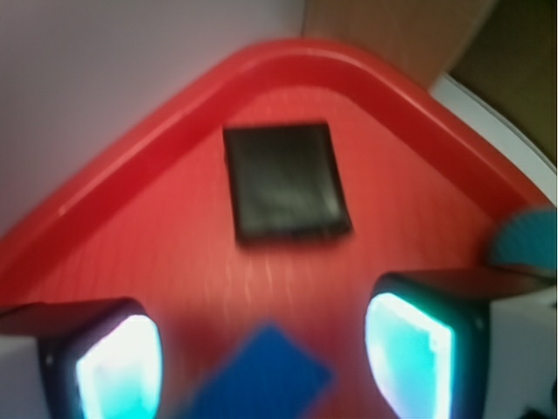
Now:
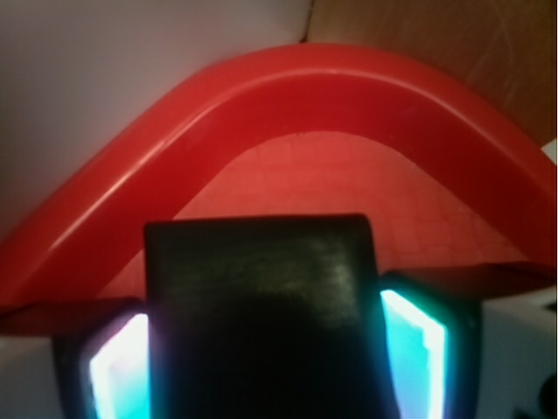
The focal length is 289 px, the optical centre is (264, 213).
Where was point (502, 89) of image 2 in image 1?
[401, 59]
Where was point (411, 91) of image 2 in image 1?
[350, 61]
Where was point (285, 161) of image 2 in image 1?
[284, 100]
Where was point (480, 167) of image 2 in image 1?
[389, 102]
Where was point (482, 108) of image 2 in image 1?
[389, 70]
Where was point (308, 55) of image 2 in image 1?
[298, 42]
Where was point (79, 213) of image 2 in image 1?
[182, 107]
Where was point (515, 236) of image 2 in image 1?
[413, 144]
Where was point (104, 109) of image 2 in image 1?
[197, 60]
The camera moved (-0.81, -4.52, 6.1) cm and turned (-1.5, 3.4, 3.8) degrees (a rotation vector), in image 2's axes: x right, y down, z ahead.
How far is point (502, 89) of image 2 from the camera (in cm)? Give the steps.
In image 1: (401, 59)
Lens distortion: too large to triangulate
Depth ~ 6.2 cm
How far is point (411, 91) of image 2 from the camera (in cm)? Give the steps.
In image 1: (350, 61)
Lens distortion: small
With the camera's turn undone = (350, 61) rotated by (1.5, -3.4, -3.8) degrees = (322, 49)
Disparity in x = 322 - 411 = -89 px
Pixels from centre = 322 - 264 = 58 px
Depth = (focal length * move right - pixels from centre * move ahead) / disparity = (289 * (-0.81) - 58 * 6.1) / (-89) = (-234.09 - 353.8) / (-89) = -587.89 / (-89) = 6.6 cm
